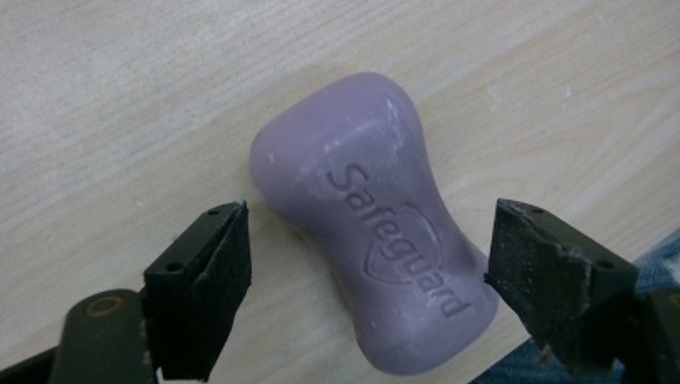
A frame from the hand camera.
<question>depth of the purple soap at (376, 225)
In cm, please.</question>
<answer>~10.3 cm</answer>
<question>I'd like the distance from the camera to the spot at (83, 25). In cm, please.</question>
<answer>~10.4 cm</answer>
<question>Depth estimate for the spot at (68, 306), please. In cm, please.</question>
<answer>~11.3 cm</answer>
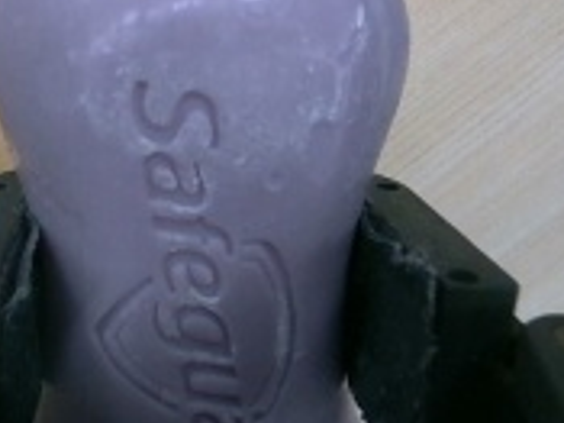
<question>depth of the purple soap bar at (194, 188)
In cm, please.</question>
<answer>~7.3 cm</answer>
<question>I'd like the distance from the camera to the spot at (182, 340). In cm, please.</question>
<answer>~7.7 cm</answer>
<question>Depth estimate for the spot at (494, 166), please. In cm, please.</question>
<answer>~22.9 cm</answer>
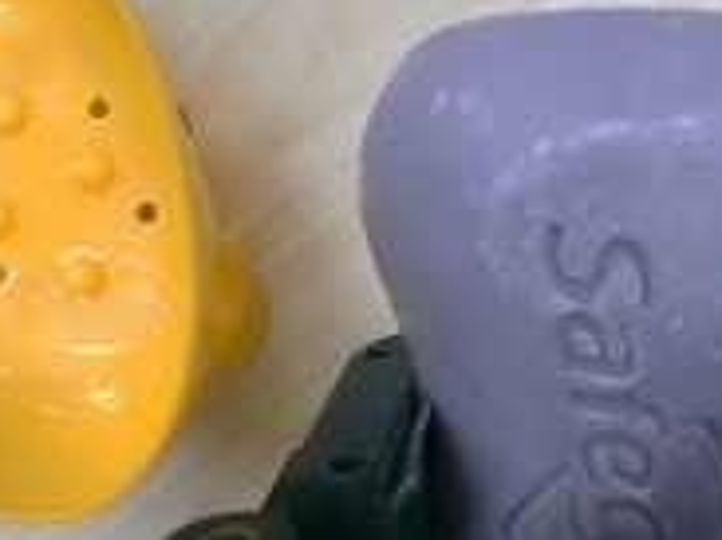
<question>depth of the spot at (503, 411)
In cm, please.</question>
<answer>~7.5 cm</answer>
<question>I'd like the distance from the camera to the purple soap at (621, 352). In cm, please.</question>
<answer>~6.9 cm</answer>
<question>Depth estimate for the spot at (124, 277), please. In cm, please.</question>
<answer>~18.1 cm</answer>
